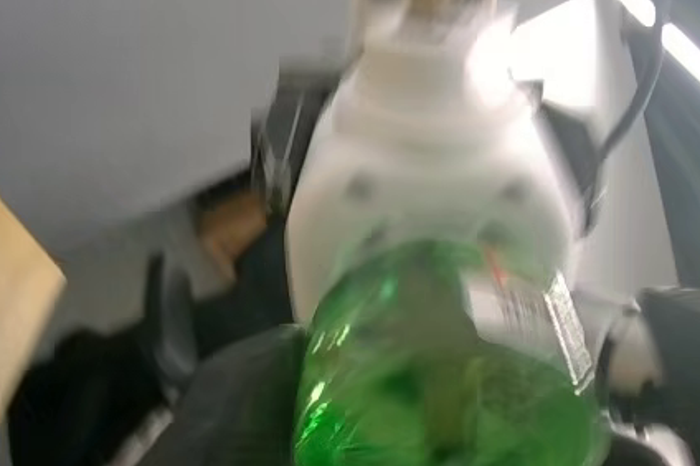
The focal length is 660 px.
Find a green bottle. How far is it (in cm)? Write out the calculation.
Pixel: (451, 422)
Edges: (301, 393), (591, 393)
Size in pixels = 591 − 301 = 290 px
True size ≈ 4.1 cm
Depth = focal length × true size ÷ size in pixels = 660 × 4.1 ÷ 290 = 9.3 cm
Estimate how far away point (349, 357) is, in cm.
8.9
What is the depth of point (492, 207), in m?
0.118
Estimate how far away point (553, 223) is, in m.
0.121
